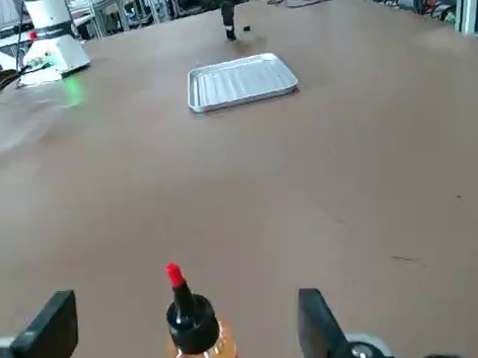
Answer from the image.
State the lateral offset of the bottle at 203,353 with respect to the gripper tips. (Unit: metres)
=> 0.004 to the right
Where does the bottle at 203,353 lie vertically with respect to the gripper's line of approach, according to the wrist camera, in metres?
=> 0.038 down
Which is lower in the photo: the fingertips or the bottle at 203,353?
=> the bottle at 203,353
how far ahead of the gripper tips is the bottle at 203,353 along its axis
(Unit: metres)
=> 0.018
